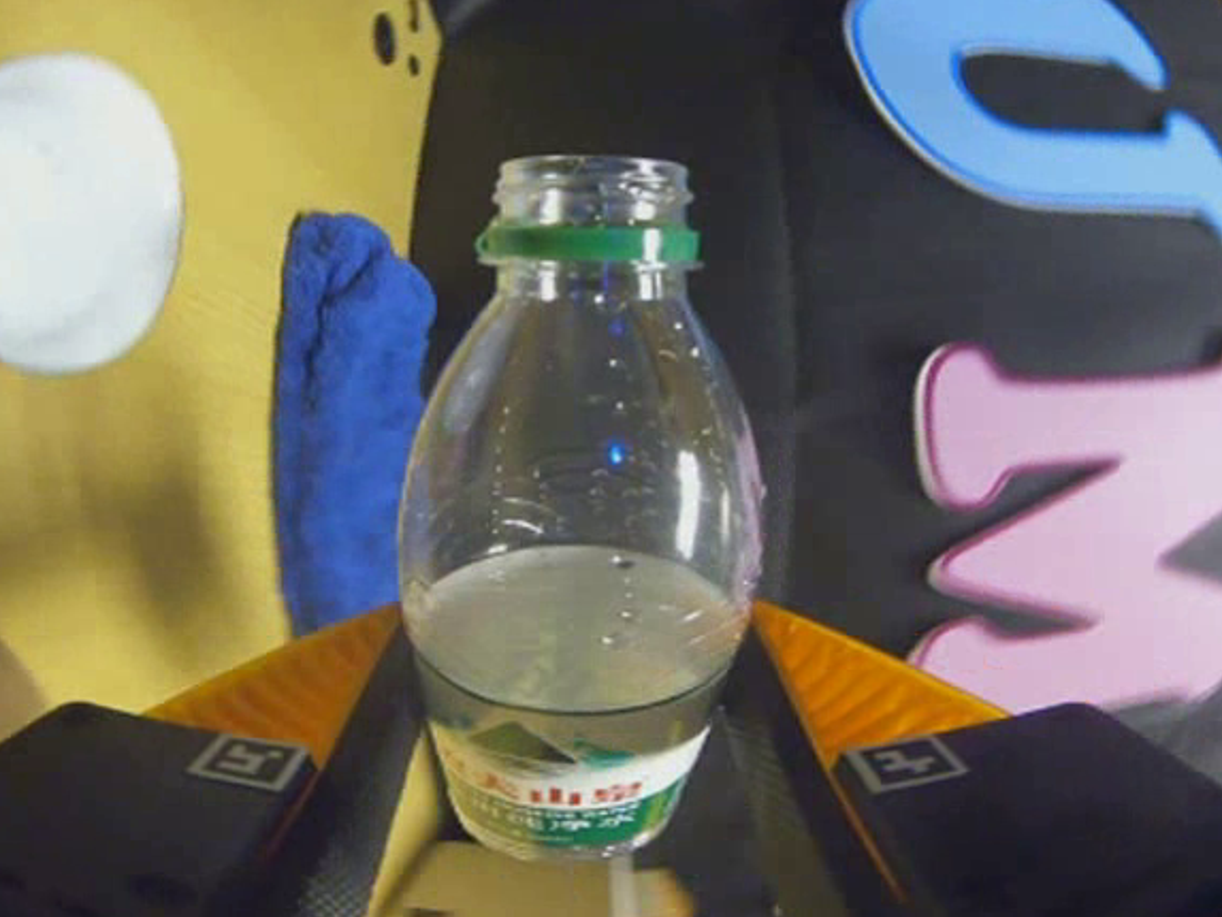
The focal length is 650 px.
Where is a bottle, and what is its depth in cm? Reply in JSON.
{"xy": [579, 544], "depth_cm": 9.8}
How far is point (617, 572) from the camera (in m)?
0.10
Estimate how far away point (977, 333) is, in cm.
41.8
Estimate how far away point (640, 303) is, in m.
0.10
